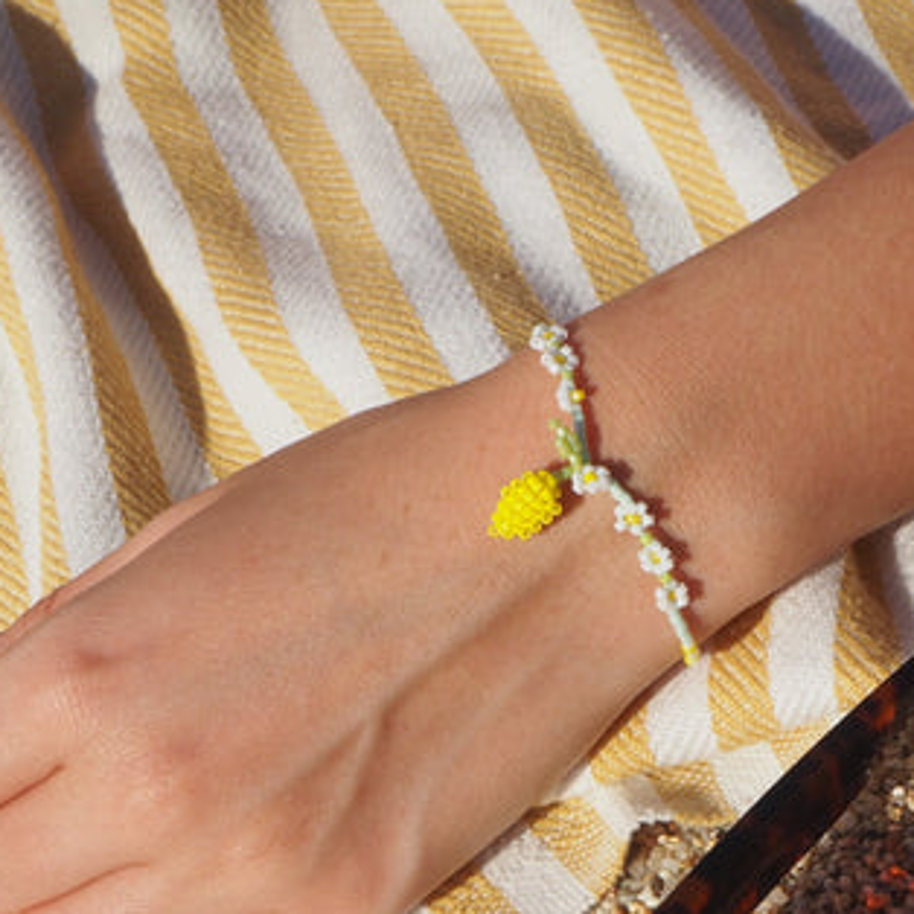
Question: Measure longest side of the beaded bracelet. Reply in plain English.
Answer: Based on the photo, the length of the beaded bracelet is estimated at 5.4 cm.

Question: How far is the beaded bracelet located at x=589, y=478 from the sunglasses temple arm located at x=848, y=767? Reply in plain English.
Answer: The beaded bracelet located at x=589, y=478 and the sunglasses temple arm located at x=848, y=767 are 5.7 cm apart.

